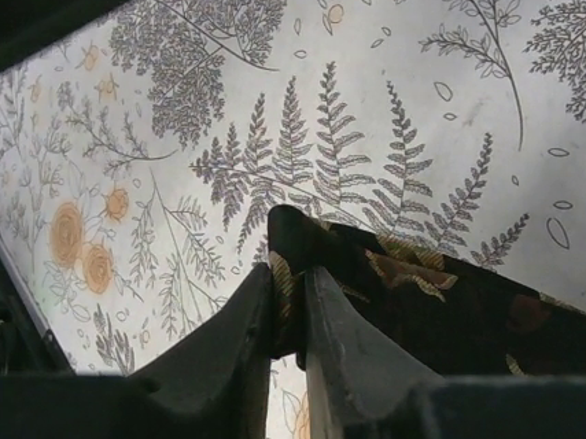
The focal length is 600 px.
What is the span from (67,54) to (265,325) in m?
0.308

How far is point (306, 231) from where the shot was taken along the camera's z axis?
143 millimetres

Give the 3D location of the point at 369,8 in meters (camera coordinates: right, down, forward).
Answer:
(0.028, -0.078, 0.218)

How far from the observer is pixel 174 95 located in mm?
292

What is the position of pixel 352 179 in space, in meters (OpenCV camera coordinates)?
(0.022, -0.015, 0.219)

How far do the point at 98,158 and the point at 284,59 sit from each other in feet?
0.471

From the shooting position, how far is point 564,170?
17.0 cm

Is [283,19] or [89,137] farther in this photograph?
[89,137]

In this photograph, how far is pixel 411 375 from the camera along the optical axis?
8.0 centimetres

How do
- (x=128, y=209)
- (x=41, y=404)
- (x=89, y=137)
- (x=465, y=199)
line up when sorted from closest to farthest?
(x=41, y=404) → (x=465, y=199) → (x=128, y=209) → (x=89, y=137)

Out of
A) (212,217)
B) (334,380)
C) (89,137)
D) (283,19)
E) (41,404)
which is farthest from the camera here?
(89,137)

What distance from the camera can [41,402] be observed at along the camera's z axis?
0.109ft

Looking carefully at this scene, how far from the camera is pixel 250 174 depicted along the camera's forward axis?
254mm

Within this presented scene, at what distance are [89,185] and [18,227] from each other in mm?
92

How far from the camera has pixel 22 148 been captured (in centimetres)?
39.9

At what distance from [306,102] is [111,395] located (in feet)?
0.686

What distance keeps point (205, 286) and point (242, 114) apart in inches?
3.10

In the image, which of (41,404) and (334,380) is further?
(334,380)

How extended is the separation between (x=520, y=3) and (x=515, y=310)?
94 millimetres

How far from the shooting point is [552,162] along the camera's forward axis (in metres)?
0.173

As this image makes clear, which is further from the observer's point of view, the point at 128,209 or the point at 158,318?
the point at 128,209

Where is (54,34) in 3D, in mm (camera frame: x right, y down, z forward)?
(-32, -24, 78)

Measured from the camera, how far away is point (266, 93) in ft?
0.820
